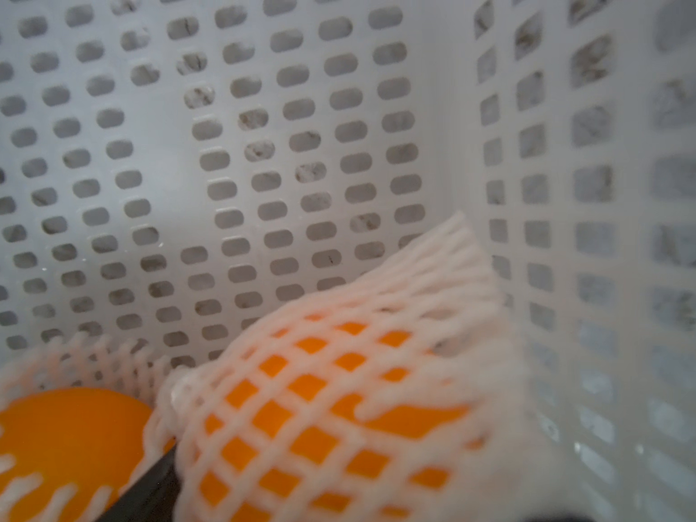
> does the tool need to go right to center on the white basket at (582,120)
Yes
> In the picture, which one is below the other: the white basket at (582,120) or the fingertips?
The fingertips
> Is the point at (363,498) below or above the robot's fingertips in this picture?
Below
